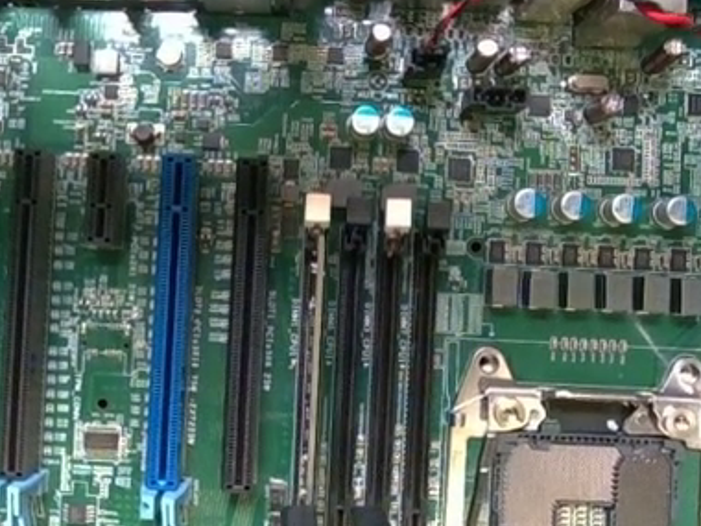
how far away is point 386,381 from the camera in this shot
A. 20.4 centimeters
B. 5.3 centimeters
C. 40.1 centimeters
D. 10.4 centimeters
A
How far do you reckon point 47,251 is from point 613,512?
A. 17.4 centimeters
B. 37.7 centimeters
A
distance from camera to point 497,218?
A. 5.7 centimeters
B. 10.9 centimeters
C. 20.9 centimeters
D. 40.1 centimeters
C
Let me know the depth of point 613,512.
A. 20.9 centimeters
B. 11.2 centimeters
A
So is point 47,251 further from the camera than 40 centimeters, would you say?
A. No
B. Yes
A
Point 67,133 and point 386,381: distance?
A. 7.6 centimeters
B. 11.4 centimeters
B
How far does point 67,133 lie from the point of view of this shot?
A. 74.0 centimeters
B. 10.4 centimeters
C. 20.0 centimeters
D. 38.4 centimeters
C
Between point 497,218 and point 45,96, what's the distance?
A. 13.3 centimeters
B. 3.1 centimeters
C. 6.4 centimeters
A
